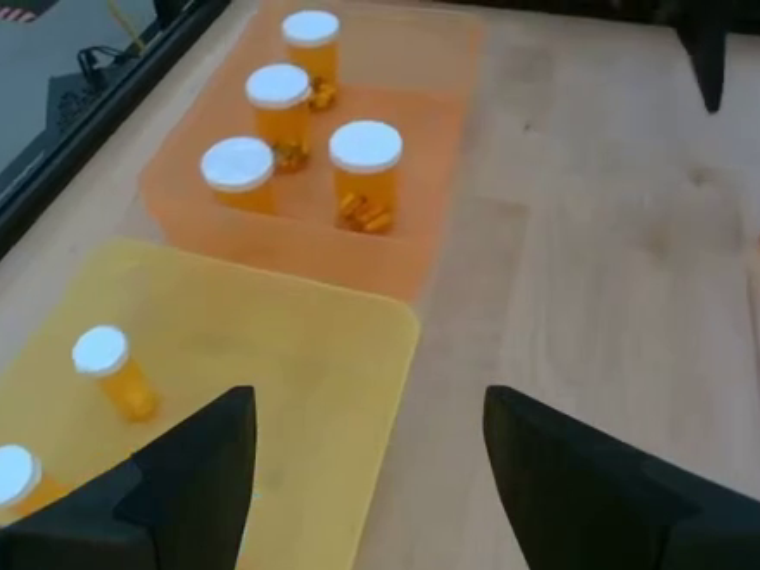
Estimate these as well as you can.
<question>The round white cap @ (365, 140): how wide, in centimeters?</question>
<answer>~4.4 centimeters.</answer>
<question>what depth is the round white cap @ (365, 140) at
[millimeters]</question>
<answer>~348 millimeters.</answer>
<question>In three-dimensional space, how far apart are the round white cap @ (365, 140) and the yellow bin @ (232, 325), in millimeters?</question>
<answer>~141 millimeters.</answer>
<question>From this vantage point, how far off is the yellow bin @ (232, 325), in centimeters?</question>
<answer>~34.4 centimeters.</answer>
